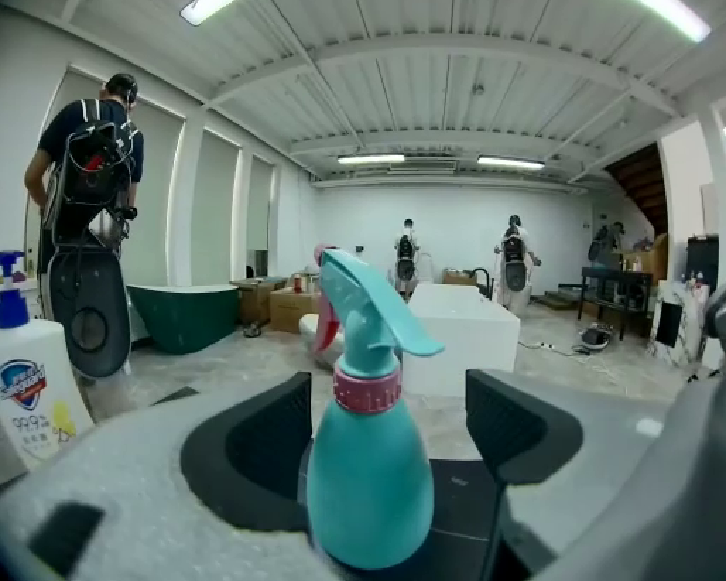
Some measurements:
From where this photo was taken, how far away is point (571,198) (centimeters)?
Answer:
319 cm
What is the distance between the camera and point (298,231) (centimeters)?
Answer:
437 cm
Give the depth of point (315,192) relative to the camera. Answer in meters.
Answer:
4.78 m
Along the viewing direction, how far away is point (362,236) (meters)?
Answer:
4.69 m
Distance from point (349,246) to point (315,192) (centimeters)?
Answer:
156 cm
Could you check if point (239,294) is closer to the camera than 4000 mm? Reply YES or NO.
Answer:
YES
